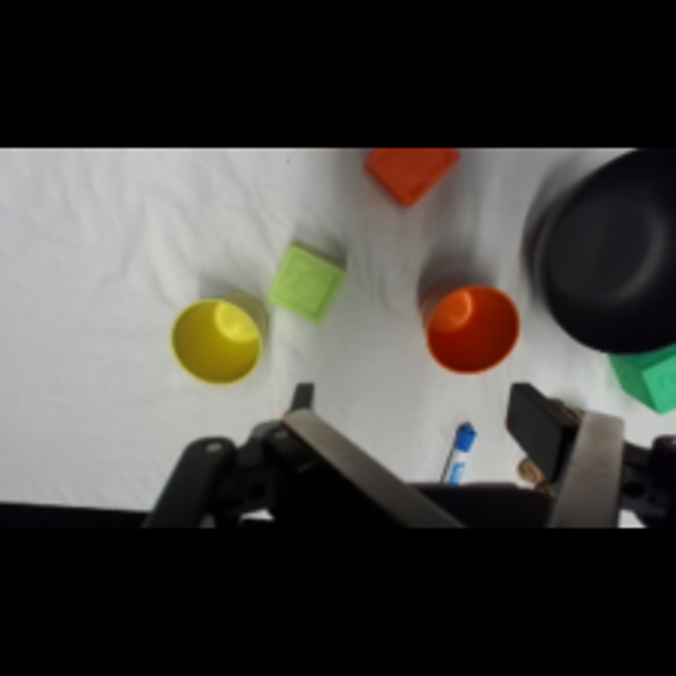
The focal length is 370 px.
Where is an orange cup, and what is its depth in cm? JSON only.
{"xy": [472, 330], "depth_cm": 37.7}
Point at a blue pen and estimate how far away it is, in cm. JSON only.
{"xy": [466, 439], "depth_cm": 42.8}
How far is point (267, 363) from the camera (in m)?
0.412
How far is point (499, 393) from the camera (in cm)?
42.2
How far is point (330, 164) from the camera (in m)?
0.348
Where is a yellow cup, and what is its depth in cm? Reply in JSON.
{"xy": [215, 342], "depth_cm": 38.8}
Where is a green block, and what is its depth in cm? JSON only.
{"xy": [306, 285], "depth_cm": 32.6}
